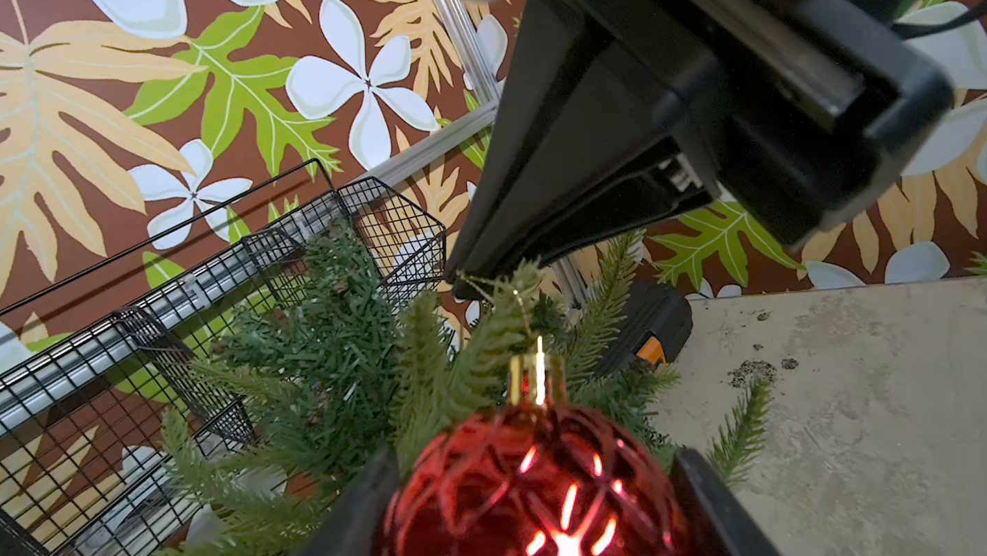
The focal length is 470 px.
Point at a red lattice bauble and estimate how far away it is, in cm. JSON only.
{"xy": [533, 534], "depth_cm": 6.2}
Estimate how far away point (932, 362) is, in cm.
48.3
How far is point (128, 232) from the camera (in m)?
0.416
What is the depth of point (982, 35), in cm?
49.6
